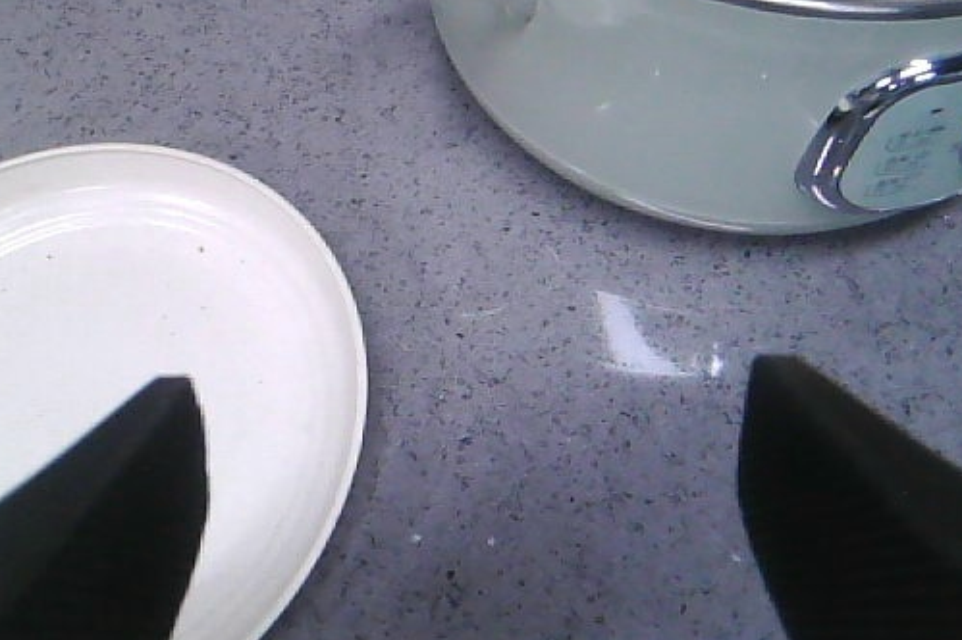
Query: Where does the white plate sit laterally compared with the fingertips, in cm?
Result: Left: 14.3 cm
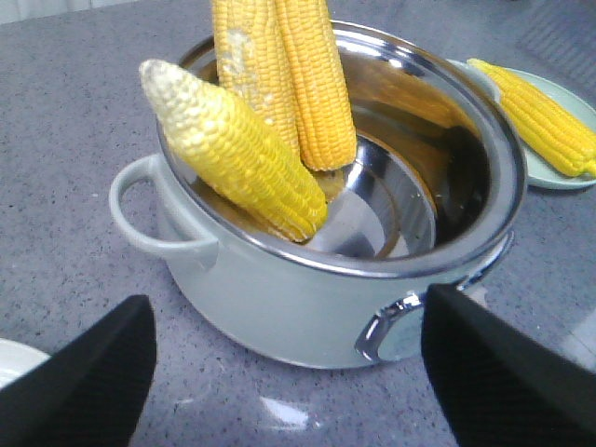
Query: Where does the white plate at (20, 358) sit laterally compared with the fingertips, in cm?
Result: Left: 15.8 cm
